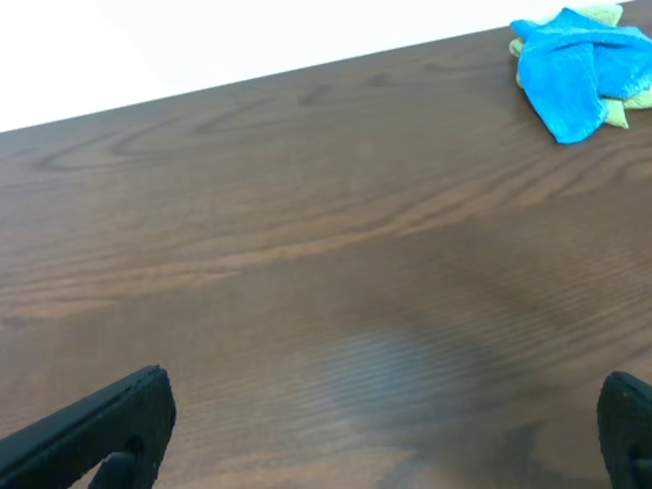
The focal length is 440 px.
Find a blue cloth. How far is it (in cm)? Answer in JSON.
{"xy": [588, 61], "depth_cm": 45.7}
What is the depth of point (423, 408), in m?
0.291
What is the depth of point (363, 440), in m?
0.281
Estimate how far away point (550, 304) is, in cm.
33.2
